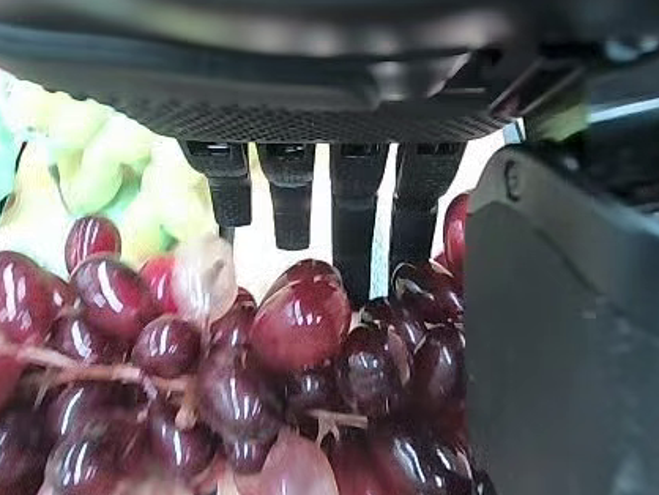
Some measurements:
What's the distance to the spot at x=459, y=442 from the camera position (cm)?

10.8

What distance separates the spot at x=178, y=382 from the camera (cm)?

12.4

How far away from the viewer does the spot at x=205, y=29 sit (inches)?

2.0

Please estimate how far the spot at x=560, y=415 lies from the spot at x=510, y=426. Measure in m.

0.015

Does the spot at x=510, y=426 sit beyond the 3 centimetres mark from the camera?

yes

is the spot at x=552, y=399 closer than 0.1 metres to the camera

yes

